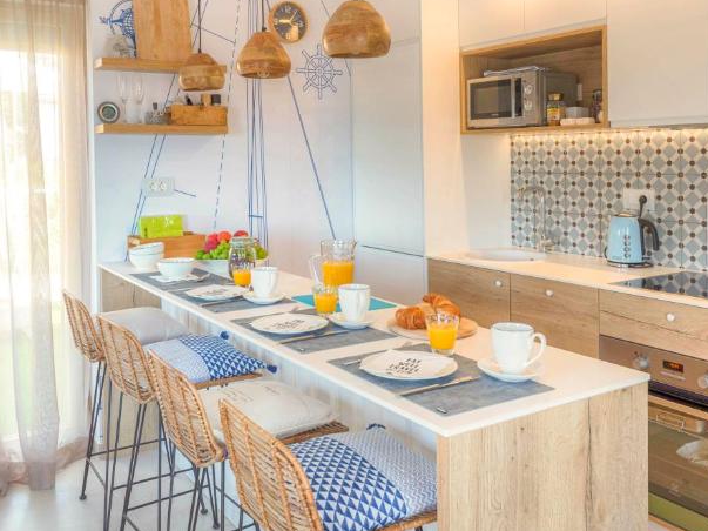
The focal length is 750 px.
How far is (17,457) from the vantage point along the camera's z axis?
3.53m

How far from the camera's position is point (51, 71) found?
350 cm

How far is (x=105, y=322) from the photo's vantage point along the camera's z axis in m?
2.64

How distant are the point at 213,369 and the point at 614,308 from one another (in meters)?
1.61

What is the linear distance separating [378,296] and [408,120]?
1.07m

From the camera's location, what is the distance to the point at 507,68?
418 centimetres

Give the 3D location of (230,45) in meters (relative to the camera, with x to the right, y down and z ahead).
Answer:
(-0.68, -1.22, 4.07)

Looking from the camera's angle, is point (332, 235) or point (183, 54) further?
point (332, 235)

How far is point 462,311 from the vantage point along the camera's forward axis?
3838 mm

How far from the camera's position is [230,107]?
4103 millimetres

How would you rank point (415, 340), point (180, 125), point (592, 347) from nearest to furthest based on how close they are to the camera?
point (415, 340) → point (592, 347) → point (180, 125)

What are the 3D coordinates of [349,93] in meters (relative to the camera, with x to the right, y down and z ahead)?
(-0.03, -1.05, 4.54)

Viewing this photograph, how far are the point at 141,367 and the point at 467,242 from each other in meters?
2.24

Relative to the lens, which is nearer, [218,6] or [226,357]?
[226,357]

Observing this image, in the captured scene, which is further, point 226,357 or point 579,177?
point 579,177

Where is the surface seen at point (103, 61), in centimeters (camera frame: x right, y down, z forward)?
(-119, -97, 349)

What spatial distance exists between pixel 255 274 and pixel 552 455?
1.31 meters

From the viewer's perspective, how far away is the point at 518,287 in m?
3.50

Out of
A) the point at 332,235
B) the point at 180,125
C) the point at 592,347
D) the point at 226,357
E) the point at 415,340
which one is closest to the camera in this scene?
the point at 415,340

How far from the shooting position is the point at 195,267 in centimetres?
354

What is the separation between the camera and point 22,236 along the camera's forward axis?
11.4 feet

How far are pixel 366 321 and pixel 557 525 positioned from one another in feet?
2.79

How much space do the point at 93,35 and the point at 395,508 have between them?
290 centimetres
